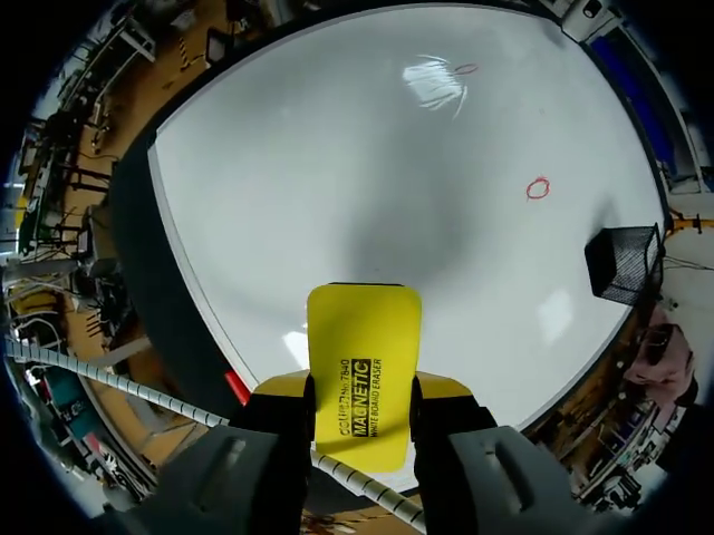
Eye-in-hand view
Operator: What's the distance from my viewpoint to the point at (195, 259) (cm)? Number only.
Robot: 19
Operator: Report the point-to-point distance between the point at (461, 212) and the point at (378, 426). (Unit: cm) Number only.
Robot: 17
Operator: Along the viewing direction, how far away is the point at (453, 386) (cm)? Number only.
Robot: 8
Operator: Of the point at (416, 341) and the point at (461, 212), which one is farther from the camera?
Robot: point at (461, 212)
